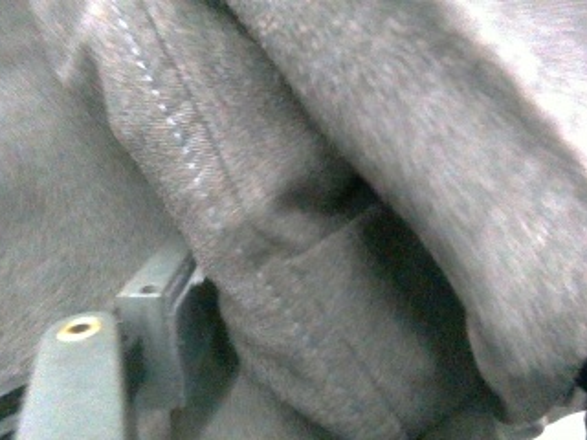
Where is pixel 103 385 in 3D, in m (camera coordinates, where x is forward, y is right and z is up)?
(0.062, -0.029, -0.026)

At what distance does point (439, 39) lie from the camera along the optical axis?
0.066 m

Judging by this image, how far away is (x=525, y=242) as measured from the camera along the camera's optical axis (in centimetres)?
6.9

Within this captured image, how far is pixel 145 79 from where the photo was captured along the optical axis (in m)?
0.076

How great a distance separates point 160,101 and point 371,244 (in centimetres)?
5.2

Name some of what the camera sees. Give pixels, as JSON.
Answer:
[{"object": "garment", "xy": [325, 228]}]

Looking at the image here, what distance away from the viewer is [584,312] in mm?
69

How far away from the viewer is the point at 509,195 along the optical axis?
0.069 meters

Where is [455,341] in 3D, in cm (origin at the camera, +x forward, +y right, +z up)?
(8.9, 3.7, -2.8)

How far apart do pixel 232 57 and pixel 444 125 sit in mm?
42

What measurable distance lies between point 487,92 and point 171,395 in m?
0.085

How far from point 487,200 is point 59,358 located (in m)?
0.077

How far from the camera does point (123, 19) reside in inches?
3.01

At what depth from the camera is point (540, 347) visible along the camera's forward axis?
0.069 meters

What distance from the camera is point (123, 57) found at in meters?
0.077
